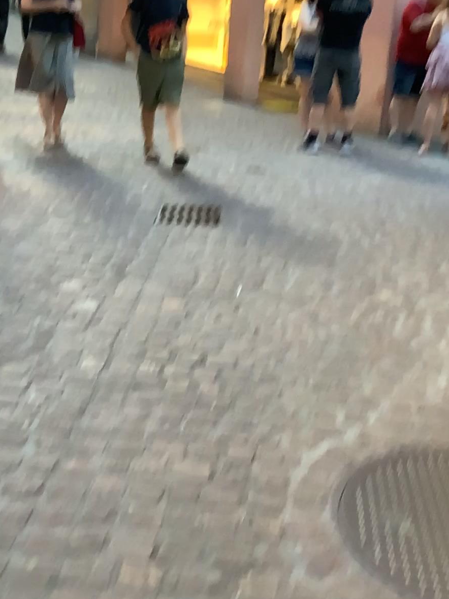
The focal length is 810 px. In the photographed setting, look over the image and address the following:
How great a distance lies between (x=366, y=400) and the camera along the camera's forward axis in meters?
2.66

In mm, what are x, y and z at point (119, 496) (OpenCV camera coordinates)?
(-268, 496, 2097)

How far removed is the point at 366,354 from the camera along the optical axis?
301 cm

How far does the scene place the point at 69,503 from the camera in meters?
2.05

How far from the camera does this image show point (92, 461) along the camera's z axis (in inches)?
87.9

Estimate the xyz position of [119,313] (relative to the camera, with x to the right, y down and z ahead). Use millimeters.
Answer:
(-426, 53, 3276)

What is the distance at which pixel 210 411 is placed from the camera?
254cm

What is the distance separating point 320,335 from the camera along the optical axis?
317 centimetres

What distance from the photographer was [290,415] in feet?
8.35

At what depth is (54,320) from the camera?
3.13m

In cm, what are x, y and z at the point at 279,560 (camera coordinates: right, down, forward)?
(12, 59, 189)

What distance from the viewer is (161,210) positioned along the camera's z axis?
193 inches
